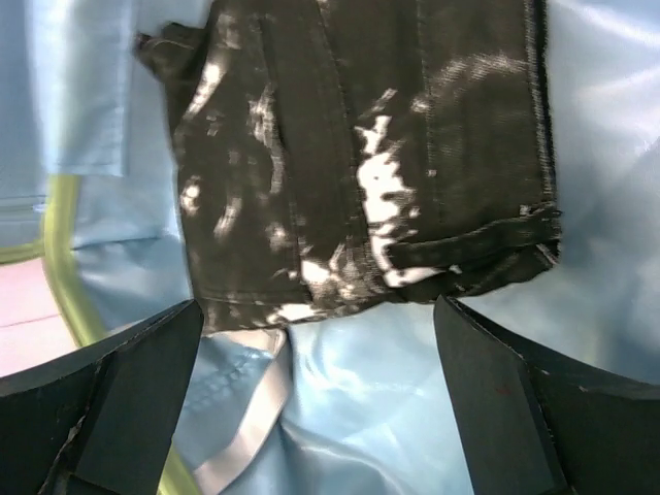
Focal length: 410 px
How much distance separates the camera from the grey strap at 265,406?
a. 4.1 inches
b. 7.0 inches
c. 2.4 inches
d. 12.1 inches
d
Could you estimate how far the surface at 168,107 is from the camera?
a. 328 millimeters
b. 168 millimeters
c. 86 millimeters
a
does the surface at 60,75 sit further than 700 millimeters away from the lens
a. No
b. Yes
a
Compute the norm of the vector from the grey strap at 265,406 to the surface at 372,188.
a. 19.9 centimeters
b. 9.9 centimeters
a
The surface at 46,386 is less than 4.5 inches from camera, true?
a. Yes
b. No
a
